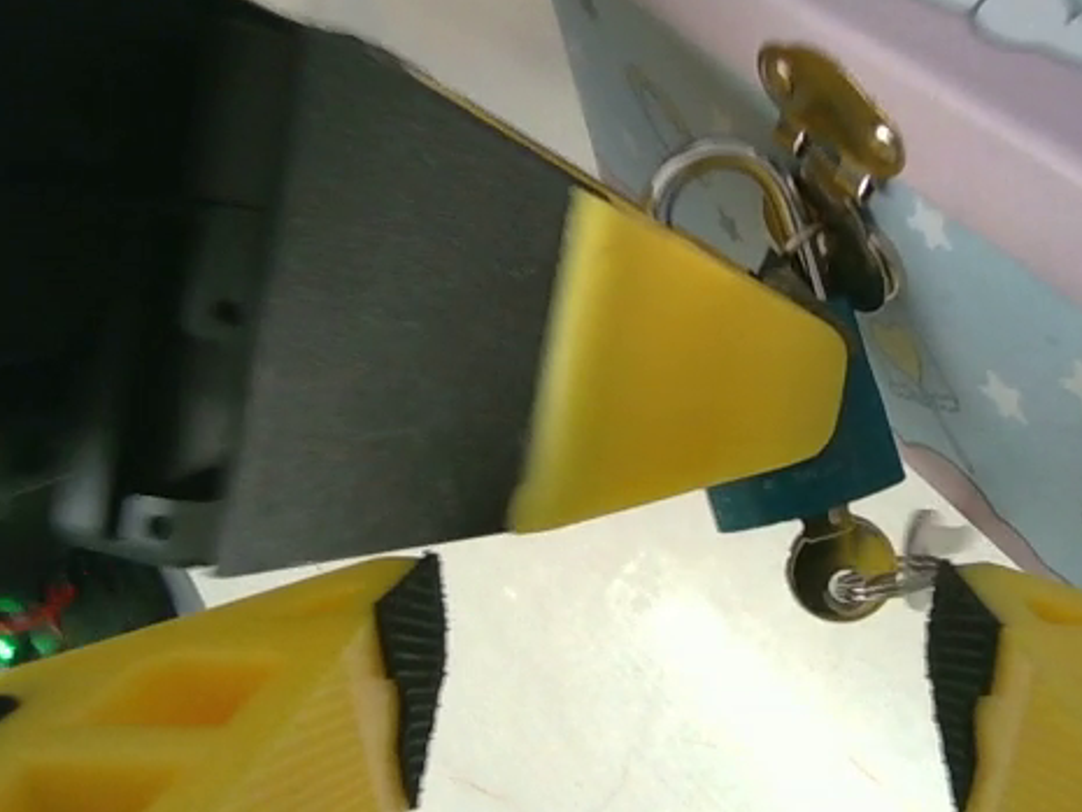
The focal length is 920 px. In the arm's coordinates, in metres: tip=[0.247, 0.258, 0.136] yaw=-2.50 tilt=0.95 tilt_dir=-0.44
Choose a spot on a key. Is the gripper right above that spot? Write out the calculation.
Key: pixel (836, 564)
Where the gripper would land: (810, 602)
Offset right in the picture: about 0.004 m
Offset up in the picture: about 0.005 m
Picture right, in the arm's axes = (cos(yaw), sin(yaw)) = (cos(-2.50), sin(-2.50)) = (-0.801, -0.598)
Picture up, in the arm's axes = (-sin(yaw), cos(yaw)) = (0.598, -0.801)
Move = offset right * picture right + offset up * picture up = 0.004 * (-0.801, -0.598) + 0.005 * (0.598, -0.801) = (0.000, -0.006) m
Target = tip + move = (0.247, 0.258) + (0.000, -0.006) = (0.247, 0.252) m
Distance to move = sqrt(0.000^2 + (-0.006)^2) = 0.006 m
Lined up (within 0.02 m)? 0.006 < 0.02, so yes
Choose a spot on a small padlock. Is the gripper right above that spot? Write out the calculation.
Small padlock: pixel (815, 482)
Where the gripper would land: (810, 602)
Offset right in the picture: about 0.005 m
Offset up in the picture: about 0.015 m
Picture right, in the arm's axes = (cos(yaw), sin(yaw)) = (cos(-2.50), sin(-2.50)) = (-0.801, -0.598)
Picture up, in the arm's axes = (-sin(yaw), cos(yaw)) = (0.598, -0.801)
Move = offset right * picture right + offset up * picture up = 0.005 * (-0.801, -0.598) + 0.015 * (0.598, -0.801) = (0.005, -0.015) m
Target = tip + move = (0.247, 0.258) + (0.005, -0.015) = (0.252, 0.243) m
Distance to move = sqrt(0.005^2 + (-0.015)^2) = 0.016 m
Lined up (within 0.02 m)? 0.016 < 0.02, so yes
